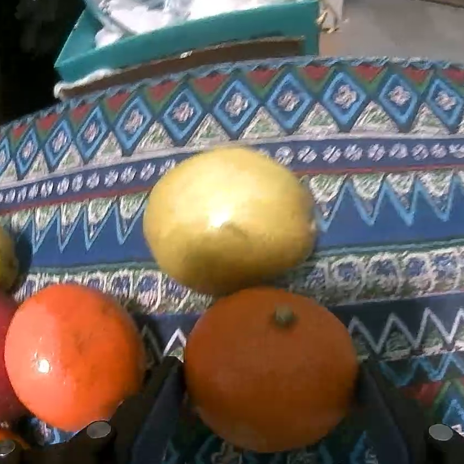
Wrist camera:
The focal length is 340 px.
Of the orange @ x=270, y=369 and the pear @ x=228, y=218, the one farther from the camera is the pear.
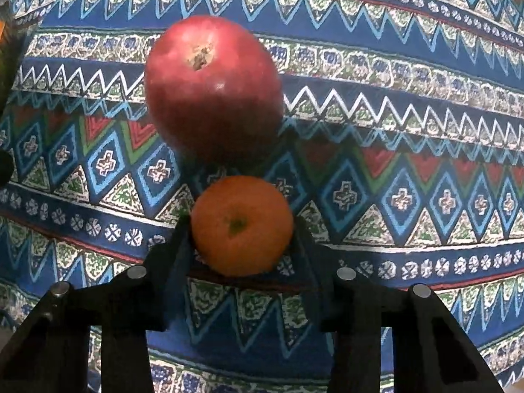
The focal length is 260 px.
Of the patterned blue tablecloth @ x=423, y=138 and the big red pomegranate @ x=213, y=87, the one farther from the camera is the patterned blue tablecloth.
